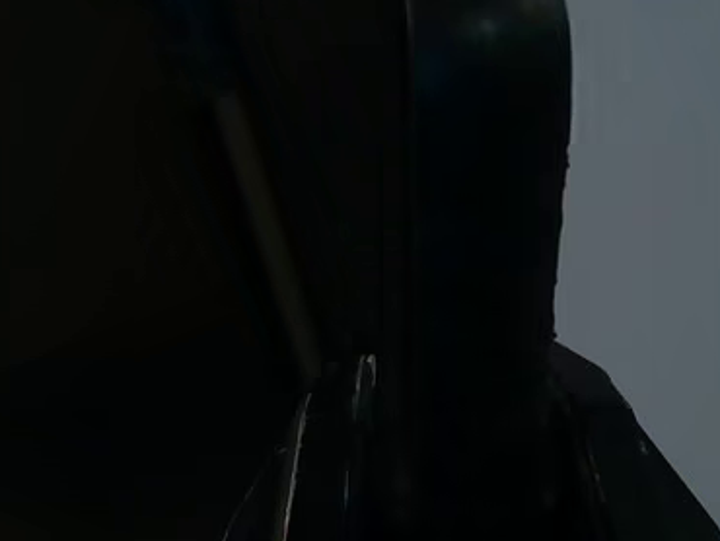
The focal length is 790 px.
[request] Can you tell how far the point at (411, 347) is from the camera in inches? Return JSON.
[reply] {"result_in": 3}
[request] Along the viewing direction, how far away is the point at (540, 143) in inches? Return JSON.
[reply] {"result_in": 3}
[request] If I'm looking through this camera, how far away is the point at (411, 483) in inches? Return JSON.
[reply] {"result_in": 3}
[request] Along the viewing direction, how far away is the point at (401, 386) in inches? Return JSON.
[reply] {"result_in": 3}
